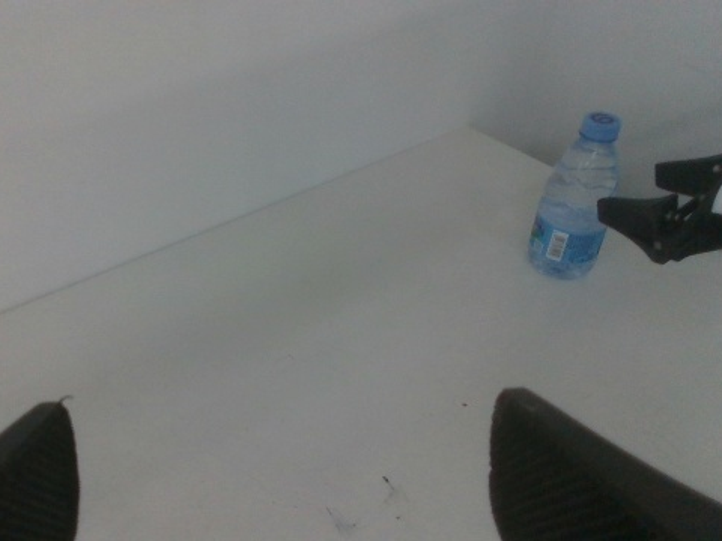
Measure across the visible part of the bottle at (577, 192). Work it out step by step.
Real size ≈ 16.6 cm
Opposite edges: (556, 277), (599, 111)
Apparent size = √((599 − 556)² + (277 − 111)²) = 171 px
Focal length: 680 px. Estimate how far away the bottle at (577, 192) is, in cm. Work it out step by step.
Distance from the camera = focal length × real size ÷ apparent size = 680 × 16.6 ÷ 171 = 66.0 cm
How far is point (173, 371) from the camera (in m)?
0.610
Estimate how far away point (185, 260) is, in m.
0.734
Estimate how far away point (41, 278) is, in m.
0.693
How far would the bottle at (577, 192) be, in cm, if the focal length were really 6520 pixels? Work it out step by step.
Distance from the camera = focal length × real size ÷ apparent size = 6520 × 16.6 ÷ 171 = 632.9 cm
